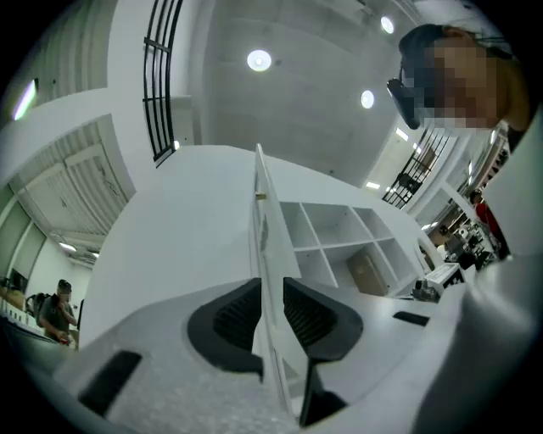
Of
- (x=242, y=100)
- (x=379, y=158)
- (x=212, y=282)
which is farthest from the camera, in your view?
(x=379, y=158)

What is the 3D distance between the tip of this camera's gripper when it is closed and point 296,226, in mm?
714

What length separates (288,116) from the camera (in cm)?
379.7

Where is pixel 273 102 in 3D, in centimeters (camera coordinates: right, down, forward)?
(6.1, -379.7, 340.7)

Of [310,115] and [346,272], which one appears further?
[310,115]

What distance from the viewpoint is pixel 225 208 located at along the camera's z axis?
3.178 feet

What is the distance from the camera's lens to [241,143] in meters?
4.41

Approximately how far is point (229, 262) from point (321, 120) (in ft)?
17.31

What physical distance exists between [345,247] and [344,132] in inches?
208.38

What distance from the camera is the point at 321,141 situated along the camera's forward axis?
440.2 cm

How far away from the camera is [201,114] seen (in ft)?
8.07

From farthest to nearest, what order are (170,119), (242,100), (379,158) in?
1. (379,158)
2. (242,100)
3. (170,119)

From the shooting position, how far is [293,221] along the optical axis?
849 mm

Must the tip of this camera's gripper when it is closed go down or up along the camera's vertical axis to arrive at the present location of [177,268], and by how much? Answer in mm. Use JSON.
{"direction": "down", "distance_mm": 238}

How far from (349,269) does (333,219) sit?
15.39 inches

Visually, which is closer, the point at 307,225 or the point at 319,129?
the point at 307,225

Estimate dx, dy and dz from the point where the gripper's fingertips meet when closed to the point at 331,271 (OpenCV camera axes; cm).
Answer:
(23.4, 17.3, 36.0)

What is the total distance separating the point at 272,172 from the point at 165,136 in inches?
72.07

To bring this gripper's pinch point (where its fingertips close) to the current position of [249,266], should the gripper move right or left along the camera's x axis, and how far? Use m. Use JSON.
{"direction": "left", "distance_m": 0.132}

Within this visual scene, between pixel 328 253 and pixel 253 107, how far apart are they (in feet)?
16.02

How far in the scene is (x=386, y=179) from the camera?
511.5 centimetres

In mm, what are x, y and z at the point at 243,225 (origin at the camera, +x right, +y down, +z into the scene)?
(-197, 68, 889)

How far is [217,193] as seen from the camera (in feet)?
3.55

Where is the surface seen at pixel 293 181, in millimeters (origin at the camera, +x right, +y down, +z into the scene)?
(268, -417, 1500)

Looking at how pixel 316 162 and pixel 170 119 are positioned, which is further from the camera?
pixel 316 162

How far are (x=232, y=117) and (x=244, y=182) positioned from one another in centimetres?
401.3

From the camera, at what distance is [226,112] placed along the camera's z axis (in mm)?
3487
